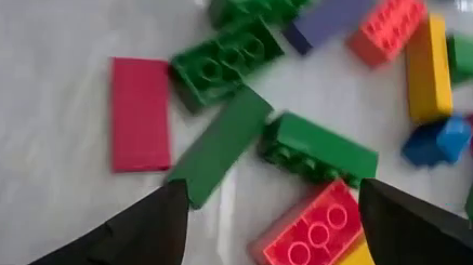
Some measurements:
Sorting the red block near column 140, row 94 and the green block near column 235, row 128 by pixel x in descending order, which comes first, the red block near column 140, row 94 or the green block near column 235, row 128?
the green block
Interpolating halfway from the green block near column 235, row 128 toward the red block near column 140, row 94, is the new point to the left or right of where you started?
left
